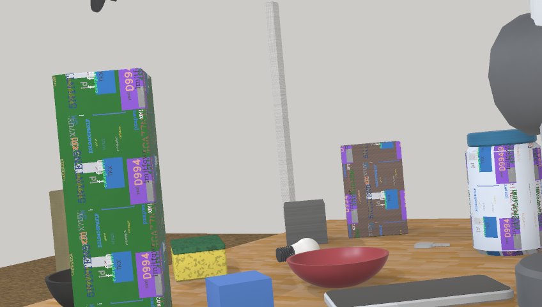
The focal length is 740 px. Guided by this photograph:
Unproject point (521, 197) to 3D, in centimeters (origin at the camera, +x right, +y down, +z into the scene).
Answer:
(26.0, 4.6, 76.4)

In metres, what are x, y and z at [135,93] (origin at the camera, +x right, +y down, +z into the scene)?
(-0.100, -0.045, 0.545)

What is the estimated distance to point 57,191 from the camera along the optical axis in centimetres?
284.6

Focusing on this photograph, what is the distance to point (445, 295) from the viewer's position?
58.9cm

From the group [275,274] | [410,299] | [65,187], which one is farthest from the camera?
[275,274]

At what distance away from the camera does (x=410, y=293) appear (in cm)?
60.4

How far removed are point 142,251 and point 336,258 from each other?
265 millimetres

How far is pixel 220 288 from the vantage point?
1.770ft

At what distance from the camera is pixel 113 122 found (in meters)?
0.544

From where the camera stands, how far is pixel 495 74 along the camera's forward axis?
55.5 centimetres

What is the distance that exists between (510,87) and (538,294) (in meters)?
0.151

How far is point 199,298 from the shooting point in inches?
27.55

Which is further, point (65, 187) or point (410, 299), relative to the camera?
point (410, 299)

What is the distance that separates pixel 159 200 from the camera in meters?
0.591

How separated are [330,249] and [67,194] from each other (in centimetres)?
30.9

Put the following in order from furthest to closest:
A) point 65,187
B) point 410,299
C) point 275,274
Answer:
point 275,274, point 410,299, point 65,187

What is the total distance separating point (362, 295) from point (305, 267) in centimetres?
7.8

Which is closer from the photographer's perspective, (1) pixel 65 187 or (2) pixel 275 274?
(1) pixel 65 187

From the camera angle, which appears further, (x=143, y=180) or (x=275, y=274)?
(x=275, y=274)

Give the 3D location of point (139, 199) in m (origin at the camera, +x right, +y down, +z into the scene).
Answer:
(-0.097, 0.034, 0.546)

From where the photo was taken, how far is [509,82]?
545 mm

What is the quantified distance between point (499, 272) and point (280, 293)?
0.207 metres

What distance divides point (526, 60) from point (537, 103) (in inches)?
1.25
